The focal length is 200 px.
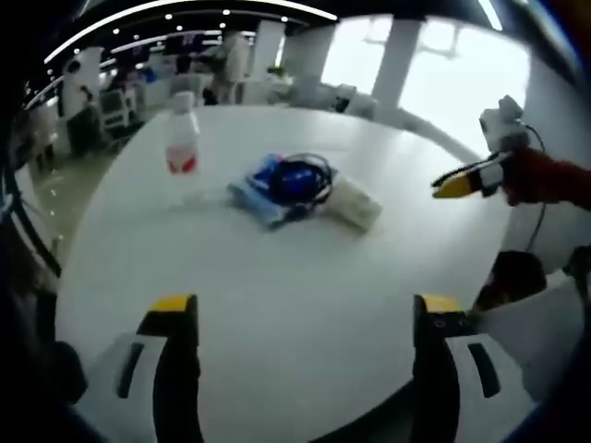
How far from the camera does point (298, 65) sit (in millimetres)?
4166

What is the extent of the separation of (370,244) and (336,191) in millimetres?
101

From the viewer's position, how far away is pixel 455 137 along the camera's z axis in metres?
1.72

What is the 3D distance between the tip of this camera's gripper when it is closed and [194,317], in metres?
0.07

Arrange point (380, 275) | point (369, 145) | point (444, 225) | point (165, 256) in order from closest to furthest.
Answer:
point (165, 256) < point (380, 275) < point (444, 225) < point (369, 145)

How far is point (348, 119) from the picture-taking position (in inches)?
43.19

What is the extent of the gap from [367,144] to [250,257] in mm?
689

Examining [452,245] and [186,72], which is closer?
[452,245]

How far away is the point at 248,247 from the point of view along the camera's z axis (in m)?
0.25

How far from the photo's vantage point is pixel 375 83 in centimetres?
246.3

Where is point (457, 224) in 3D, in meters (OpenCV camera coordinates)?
(0.434, 0.020, 0.428)

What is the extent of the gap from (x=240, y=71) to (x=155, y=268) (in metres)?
2.54

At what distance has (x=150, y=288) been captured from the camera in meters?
0.17

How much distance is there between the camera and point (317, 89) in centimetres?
220.2

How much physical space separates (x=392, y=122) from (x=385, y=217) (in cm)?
236.2

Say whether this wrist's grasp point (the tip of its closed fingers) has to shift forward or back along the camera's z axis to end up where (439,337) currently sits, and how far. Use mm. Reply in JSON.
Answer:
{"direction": "back", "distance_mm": 67}

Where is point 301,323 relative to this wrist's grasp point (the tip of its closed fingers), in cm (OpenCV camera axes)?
(0.0, 6.2, 6.3)

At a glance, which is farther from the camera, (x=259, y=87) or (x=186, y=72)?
(x=259, y=87)

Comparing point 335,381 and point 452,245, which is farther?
point 452,245

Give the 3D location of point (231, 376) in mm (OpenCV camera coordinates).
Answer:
(-67, 147, 128)

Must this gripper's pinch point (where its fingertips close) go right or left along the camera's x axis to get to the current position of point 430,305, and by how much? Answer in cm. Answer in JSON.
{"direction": "right", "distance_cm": 7.0}

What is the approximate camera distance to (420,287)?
0.25m

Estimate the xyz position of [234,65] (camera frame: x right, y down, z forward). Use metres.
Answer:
(-0.830, -1.822, 1.706)

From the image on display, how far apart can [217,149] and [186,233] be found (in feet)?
0.94

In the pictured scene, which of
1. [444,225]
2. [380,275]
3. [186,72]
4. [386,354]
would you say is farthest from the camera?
[186,72]

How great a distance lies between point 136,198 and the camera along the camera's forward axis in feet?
0.84

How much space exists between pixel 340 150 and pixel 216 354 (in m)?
0.60
